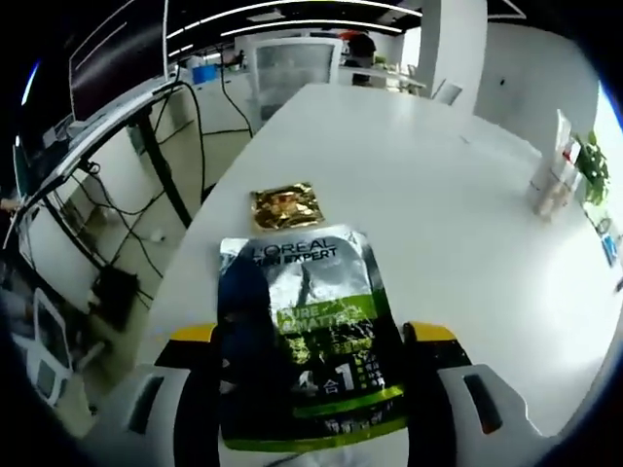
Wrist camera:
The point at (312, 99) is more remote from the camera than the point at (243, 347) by 39.5cm.
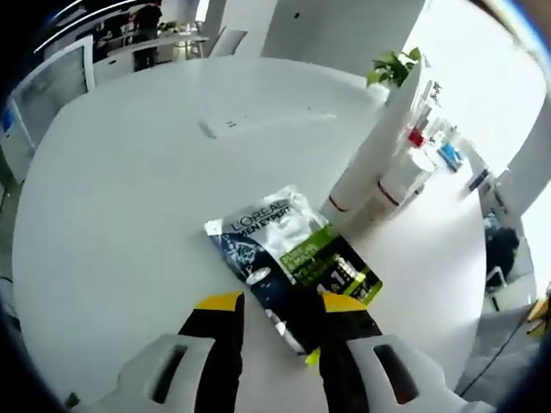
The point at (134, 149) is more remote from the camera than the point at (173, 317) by 9.2cm.
